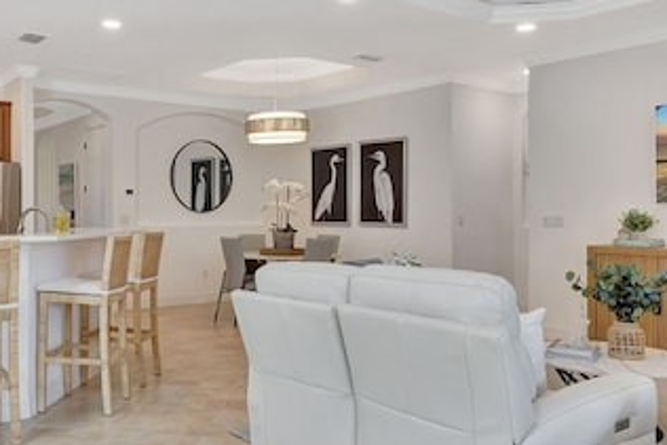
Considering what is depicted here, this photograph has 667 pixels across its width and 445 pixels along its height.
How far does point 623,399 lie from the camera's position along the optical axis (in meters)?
2.40

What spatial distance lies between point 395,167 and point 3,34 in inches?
171

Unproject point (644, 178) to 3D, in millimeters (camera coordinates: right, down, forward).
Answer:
(2418, -358, 5815)

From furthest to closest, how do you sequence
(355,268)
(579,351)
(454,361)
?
(579,351), (355,268), (454,361)

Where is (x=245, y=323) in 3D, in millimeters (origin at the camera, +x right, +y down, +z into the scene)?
(-383, 430, 2840)

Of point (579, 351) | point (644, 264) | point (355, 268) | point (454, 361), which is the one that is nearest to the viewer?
point (454, 361)

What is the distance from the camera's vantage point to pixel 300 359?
2.66 meters

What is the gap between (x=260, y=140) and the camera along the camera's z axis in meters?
6.77

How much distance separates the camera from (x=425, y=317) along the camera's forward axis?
2.23m

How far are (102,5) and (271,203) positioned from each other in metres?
4.60

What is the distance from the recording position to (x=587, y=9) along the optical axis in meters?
5.07

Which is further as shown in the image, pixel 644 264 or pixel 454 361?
pixel 644 264

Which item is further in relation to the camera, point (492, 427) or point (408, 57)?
point (408, 57)

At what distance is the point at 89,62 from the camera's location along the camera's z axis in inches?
239

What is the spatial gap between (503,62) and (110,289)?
439 centimetres

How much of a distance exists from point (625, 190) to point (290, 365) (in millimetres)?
4154

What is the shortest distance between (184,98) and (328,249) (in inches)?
112

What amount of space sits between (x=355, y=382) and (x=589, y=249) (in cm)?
378

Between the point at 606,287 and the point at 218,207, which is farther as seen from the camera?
the point at 218,207

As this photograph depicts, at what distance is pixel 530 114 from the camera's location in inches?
254

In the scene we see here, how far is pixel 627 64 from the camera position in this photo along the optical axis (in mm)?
5869

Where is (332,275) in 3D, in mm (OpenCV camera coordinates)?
(-17, 199, 2580)

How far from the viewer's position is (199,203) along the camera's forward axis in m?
8.37
